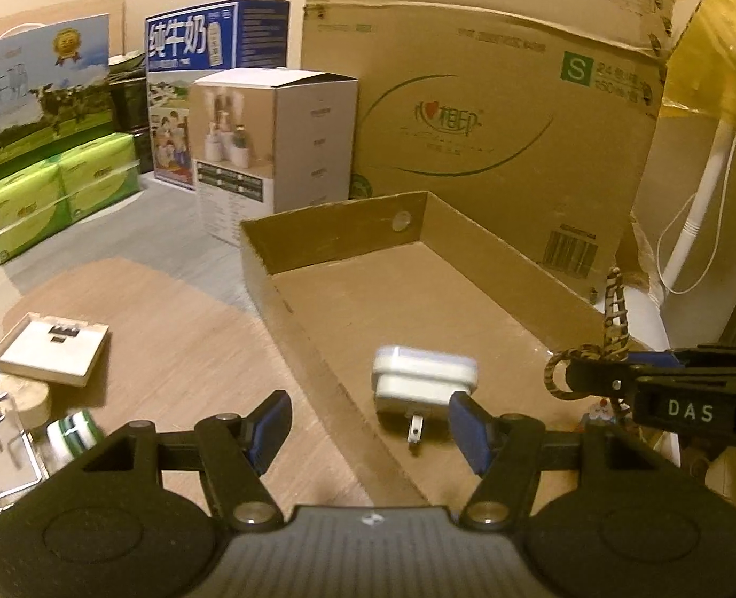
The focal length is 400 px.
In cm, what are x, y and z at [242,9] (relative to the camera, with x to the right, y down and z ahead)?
(-14.5, -33.4, 35.4)

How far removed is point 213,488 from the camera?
0.216 feet

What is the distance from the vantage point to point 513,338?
0.34m

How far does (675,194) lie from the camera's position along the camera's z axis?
684 mm

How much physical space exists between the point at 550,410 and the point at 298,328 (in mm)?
201

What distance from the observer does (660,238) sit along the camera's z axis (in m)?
0.74

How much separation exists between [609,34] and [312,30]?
0.32 m

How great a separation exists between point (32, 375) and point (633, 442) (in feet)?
1.06

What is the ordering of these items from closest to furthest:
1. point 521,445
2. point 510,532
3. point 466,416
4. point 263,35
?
point 510,532, point 521,445, point 466,416, point 263,35

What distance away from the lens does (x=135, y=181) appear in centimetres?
52.0

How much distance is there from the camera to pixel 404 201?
419mm

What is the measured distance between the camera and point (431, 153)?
402 millimetres

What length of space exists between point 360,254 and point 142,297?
0.23 m

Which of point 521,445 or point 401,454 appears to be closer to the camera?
point 521,445

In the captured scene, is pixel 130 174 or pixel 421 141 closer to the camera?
pixel 421 141

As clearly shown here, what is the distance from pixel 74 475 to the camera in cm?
5.8

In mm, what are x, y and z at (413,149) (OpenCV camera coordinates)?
(48, -162, 410)

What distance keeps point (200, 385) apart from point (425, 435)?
16.5 centimetres

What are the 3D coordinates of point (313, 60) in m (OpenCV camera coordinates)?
(-0.065, -0.284, 0.410)

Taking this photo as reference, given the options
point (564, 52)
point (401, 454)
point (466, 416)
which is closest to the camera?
point (466, 416)

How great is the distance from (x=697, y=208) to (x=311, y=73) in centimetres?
79.2

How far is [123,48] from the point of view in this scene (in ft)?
4.24

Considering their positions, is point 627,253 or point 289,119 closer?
point 289,119
